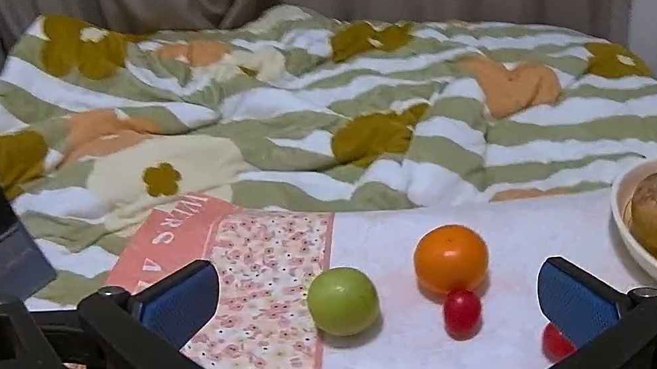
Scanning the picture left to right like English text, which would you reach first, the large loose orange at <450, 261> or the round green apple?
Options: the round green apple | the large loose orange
the round green apple
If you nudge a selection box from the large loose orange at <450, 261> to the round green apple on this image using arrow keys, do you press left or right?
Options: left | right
left
